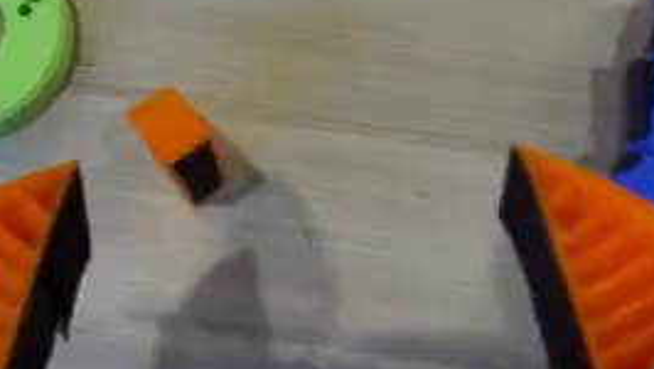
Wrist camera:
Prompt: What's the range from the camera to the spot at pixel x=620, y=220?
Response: Around 15.7 cm.

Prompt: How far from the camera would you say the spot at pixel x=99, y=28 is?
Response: Around 38.9 cm.

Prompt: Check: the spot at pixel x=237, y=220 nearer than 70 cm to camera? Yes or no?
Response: Yes.

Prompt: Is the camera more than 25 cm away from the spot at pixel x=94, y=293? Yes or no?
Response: Yes.

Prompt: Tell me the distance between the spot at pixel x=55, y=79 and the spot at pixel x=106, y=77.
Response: Around 2.3 cm.

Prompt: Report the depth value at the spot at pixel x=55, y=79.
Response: Around 37.2 cm.

